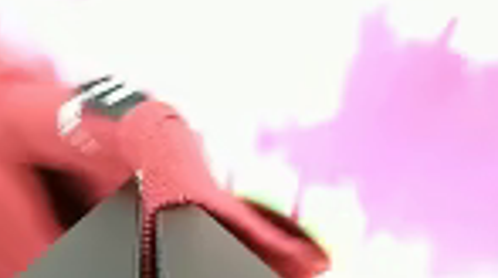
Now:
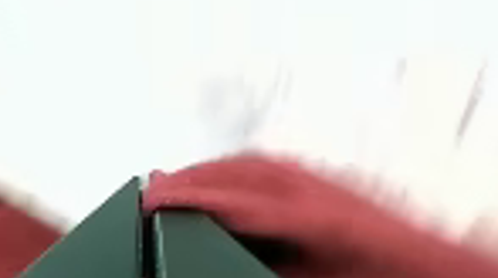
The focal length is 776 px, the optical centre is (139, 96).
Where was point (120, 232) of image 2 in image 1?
on the gripper
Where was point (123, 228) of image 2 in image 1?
on the gripper
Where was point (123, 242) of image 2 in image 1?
on the gripper
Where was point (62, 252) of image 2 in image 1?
on the gripper
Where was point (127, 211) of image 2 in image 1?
on the gripper
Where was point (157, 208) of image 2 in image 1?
on the gripper
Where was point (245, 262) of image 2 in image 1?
on the gripper
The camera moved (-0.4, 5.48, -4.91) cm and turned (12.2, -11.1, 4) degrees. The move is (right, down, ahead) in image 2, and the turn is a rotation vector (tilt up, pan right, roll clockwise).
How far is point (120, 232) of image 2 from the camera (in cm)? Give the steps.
In image 1: it moves with the camera, so can't triangulate
Depth ≈ 13.3 cm
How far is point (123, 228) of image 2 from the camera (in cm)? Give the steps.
In image 1: it moves with the camera, so can't triangulate
Depth ≈ 13.5 cm
